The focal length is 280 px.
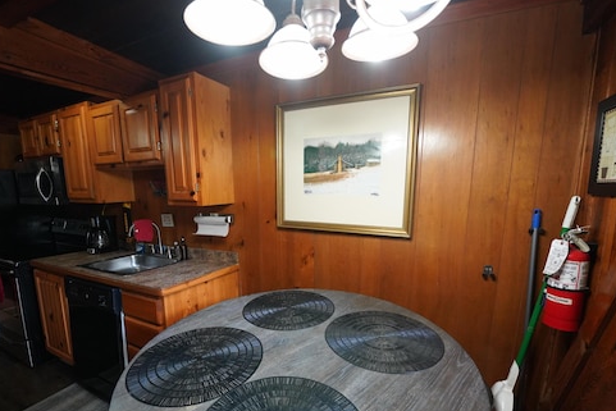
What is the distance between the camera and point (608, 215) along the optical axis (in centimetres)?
104

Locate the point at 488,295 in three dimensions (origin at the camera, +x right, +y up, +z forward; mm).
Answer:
(929, -473, 1403)

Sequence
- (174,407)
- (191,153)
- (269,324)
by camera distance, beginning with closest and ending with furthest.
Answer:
(174,407)
(269,324)
(191,153)

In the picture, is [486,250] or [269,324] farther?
[486,250]

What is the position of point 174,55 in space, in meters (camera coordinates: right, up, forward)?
(-0.91, 1.00, 1.97)

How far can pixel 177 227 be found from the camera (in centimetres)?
233

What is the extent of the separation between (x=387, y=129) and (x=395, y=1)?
998mm

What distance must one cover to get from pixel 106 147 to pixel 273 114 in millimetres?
1398

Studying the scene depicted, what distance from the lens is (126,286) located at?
163 centimetres

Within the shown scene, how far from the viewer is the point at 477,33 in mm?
1431

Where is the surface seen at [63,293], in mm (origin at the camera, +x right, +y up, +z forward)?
(-1808, -663, 1944)

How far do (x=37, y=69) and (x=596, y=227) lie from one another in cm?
289

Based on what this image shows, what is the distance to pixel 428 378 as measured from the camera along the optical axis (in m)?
0.78

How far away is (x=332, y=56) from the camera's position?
67.8 inches

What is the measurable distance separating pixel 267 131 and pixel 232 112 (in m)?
0.32

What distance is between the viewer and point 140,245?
2.30 meters

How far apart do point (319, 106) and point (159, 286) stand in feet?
4.71

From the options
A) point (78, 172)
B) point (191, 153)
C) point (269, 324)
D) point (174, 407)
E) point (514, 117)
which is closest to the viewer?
point (174, 407)

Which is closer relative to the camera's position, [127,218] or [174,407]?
[174,407]

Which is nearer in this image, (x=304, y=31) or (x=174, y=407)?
(x=174, y=407)

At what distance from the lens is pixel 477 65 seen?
4.68 ft

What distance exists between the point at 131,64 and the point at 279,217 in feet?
4.95

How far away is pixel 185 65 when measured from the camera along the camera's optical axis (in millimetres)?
2138
